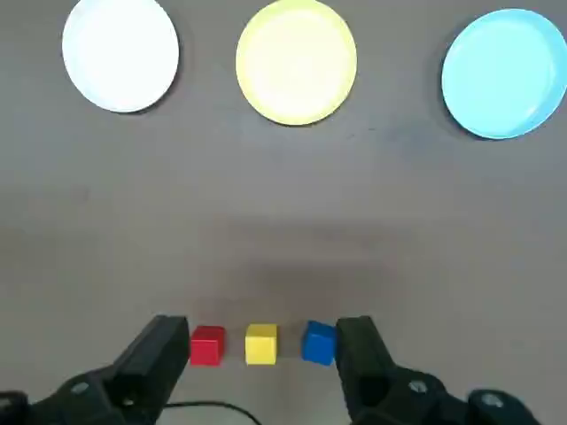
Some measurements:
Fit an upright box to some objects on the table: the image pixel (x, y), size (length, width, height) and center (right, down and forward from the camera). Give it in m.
- blue cube: [319, 339], [0.052, 0.051, 0.050], [0.059, 0.218, 0.579] m
- yellow cube: [260, 339], [0.051, 0.050, 0.051], [-0.036, 0.223, 0.584] m
- red cube: [207, 343], [0.052, 0.048, 0.052], [-0.128, 0.228, 0.589] m

